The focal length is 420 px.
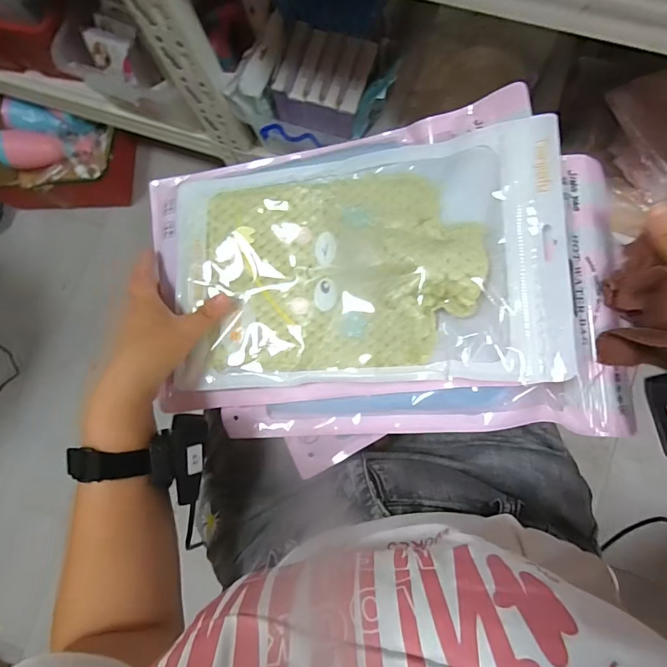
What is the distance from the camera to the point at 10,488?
40.39 inches

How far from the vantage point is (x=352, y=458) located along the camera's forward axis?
1.381ft

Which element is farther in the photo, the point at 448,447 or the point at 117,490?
the point at 448,447

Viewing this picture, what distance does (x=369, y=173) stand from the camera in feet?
1.23

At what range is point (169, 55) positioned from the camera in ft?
1.91

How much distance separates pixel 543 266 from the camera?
32.6cm

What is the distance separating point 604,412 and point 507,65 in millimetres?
637

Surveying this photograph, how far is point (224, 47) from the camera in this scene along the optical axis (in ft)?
2.12

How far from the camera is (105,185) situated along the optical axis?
40.69 inches

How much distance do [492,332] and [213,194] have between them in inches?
11.36

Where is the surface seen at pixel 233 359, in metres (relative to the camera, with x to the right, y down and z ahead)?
(-0.094, 0.025, 0.397)

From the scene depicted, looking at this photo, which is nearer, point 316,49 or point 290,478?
point 290,478

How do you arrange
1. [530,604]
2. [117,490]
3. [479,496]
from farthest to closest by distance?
[479,496] → [117,490] → [530,604]

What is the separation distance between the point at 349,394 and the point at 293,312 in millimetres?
91

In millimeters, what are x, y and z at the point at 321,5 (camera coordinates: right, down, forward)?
(-18, -470, 605)

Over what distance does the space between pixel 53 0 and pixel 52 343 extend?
696 mm

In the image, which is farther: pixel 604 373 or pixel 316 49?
pixel 316 49

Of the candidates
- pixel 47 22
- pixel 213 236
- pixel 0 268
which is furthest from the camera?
pixel 0 268

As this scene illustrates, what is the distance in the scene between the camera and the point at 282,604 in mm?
208

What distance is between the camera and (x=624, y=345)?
0.35m

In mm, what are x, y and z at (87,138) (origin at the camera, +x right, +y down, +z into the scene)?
(-571, -453, 977)

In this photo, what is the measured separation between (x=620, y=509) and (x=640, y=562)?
116mm

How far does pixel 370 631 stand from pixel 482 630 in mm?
49
